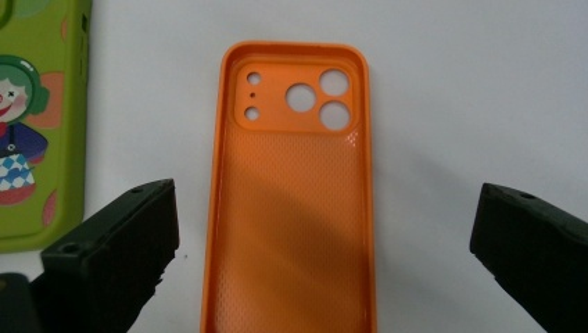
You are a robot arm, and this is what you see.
is the surface at column 57, row 31 further away than 0.37 m from cam
No
Which one is farther, camera-wise: the surface at column 351, row 300 or the surface at column 241, row 68?
The surface at column 241, row 68
Depth estimate for the surface at column 244, row 14, please.
0.169 m
